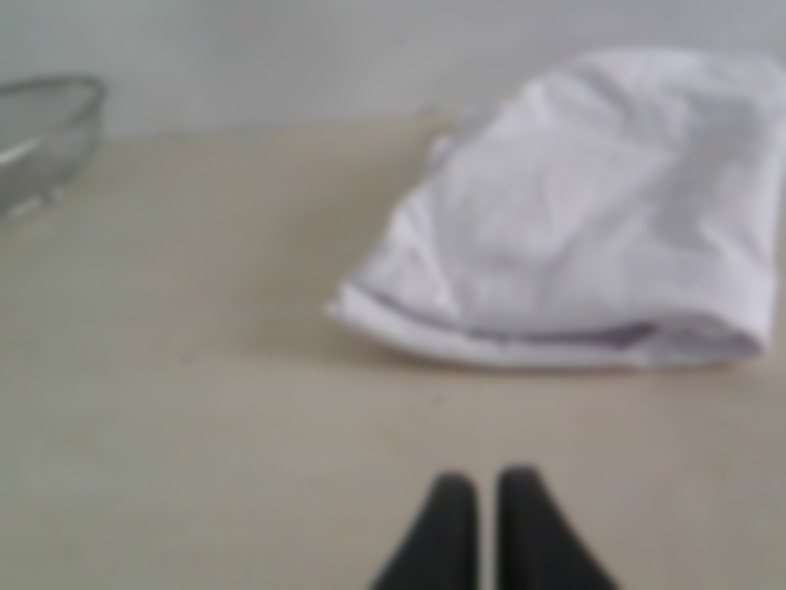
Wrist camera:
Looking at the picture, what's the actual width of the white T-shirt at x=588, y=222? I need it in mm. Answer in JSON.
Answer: {"result_mm": 211}
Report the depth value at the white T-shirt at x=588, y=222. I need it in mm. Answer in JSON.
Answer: {"result_mm": 433}
